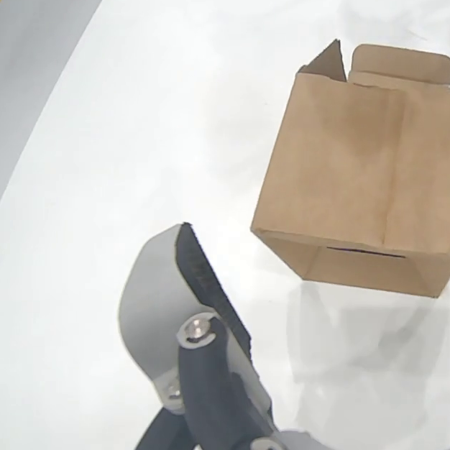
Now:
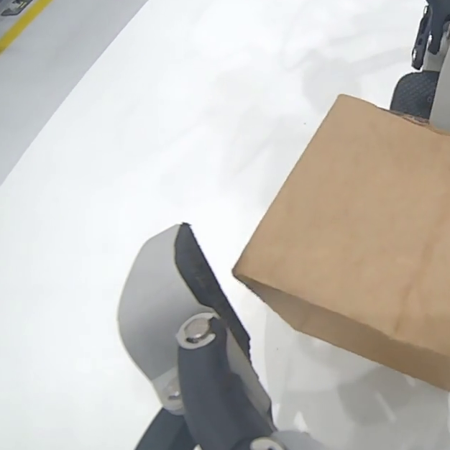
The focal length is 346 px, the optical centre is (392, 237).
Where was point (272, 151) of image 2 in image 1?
[247, 135]
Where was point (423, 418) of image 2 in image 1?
[403, 338]
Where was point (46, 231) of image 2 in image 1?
[59, 233]
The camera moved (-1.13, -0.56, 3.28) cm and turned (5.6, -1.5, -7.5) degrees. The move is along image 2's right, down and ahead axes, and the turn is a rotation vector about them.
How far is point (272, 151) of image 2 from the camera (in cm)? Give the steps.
In image 1: (247, 135)
Lens distortion: small
Without the rotation = (247, 135) rotated by (-5.6, 1.5, 7.5) degrees = (273, 155)
Parallax in y = 155 - 151 = 4 px, too small to triangulate
Depth ≈ 22.1 cm
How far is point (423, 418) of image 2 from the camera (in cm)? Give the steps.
In image 1: (403, 338)
Lens distortion: small
Without the rotation = (403, 338) rotated by (-5.6, 1.5, 7.5) degrees = (397, 377)
Parallax in y = 377 - 418 = -41 px
Pixels from centre = 377 - 237 = 140 px
Depth = (focal length * move down - pixels from centre * move ahead) / parallax = (346 * (-0.56) - 140 * 3.28) / (-41) = (-193.76 - 459.2) / (-41) = -652.96 / (-41) = 15.9 cm
